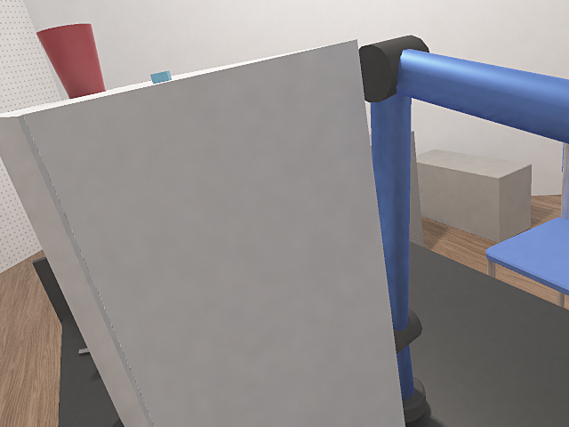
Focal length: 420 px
1. In the actual world, the cup located at x=74, y=58 is how far from the surface at x=410, y=269 in cm? A rough figure will do.
92
2. I'm checking: the cup located at x=74, y=58 further than 73 centimetres from the camera? True or false?
false
3. Depth to the surface at x=566, y=148, please. (in cm) A rough figure will do.
151
4. Any idea how far the surface at x=381, y=404 is from the surface at x=394, y=422 in cm? A rough figure will do.
6
5. Is the camera closer to the surface at x=83, y=59 than to the surface at x=146, y=134? True or false?
false
6. At what distance from the camera does the surface at x=381, y=404 appear in cm? A rough figure will do.
58
